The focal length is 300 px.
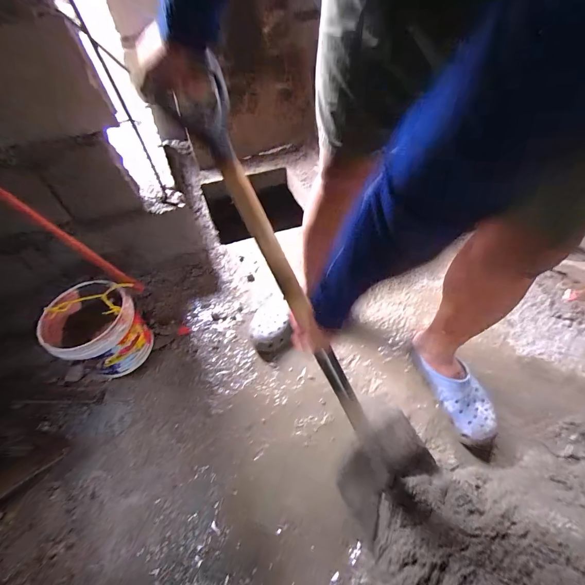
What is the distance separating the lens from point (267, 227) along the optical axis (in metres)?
0.532

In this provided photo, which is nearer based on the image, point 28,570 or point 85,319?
point 28,570

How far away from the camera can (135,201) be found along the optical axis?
0.876 metres

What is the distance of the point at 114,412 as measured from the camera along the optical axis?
767 millimetres

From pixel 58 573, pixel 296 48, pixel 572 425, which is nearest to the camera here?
pixel 58 573

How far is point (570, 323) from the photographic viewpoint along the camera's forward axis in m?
0.894

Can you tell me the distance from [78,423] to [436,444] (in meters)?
0.867

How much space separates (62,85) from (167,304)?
22.94 inches

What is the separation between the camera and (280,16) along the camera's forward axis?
50.34 inches

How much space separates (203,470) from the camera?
0.688m

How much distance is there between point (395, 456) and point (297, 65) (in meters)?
1.619

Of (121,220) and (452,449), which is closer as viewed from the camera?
(452,449)

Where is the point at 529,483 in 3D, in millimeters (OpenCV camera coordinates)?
(483, 390, 617)

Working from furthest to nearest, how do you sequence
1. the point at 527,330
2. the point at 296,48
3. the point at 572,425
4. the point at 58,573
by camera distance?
the point at 296,48 > the point at 527,330 > the point at 572,425 > the point at 58,573

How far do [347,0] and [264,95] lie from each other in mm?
1136

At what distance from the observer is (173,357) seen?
2.774 ft

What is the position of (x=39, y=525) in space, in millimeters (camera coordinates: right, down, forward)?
(-529, 486, 632)

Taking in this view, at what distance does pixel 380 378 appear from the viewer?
32.05 inches

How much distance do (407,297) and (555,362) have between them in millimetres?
419

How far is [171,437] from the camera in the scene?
731 millimetres

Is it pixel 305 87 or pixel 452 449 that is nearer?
pixel 452 449

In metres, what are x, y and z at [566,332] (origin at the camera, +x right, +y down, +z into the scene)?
(0.797, 0.118, 0.880)

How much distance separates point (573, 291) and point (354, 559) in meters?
1.013
